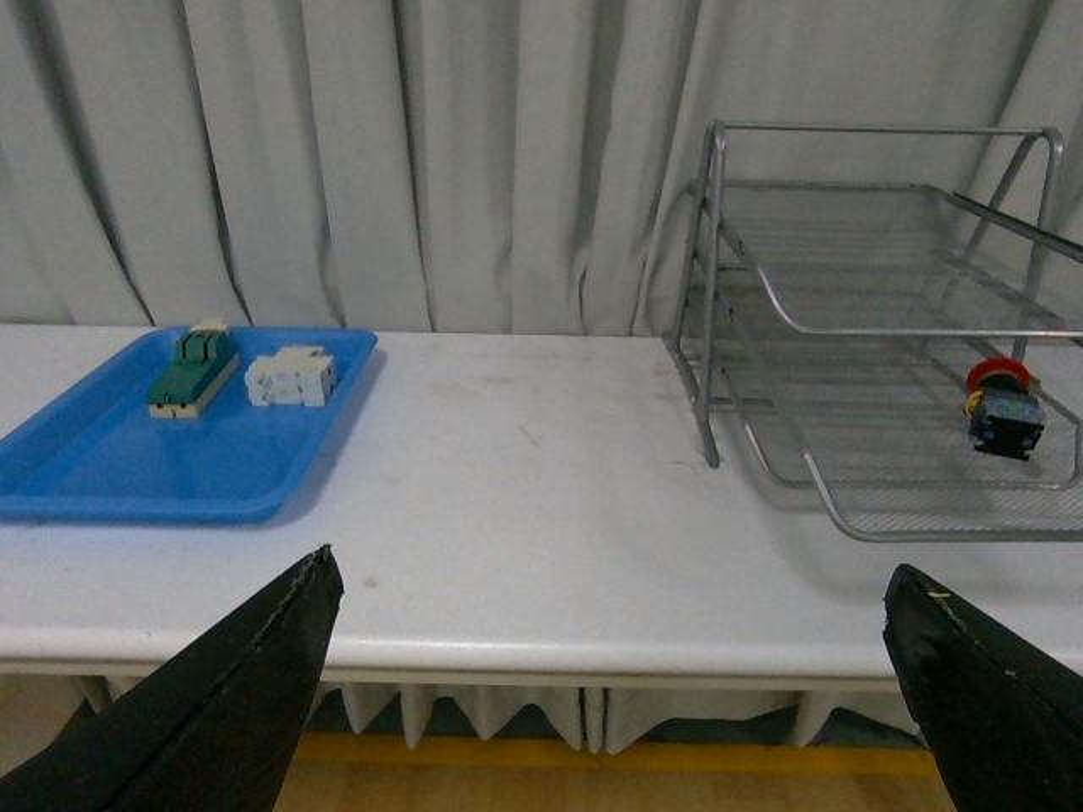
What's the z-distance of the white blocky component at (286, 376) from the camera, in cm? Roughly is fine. Maybe 64cm.
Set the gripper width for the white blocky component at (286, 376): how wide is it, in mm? I'd put it at 84mm.
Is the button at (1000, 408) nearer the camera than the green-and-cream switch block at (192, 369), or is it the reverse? The button is closer to the camera.
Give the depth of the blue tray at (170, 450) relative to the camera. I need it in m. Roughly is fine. 0.59m.
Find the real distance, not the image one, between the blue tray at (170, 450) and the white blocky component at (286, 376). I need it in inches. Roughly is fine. 5in
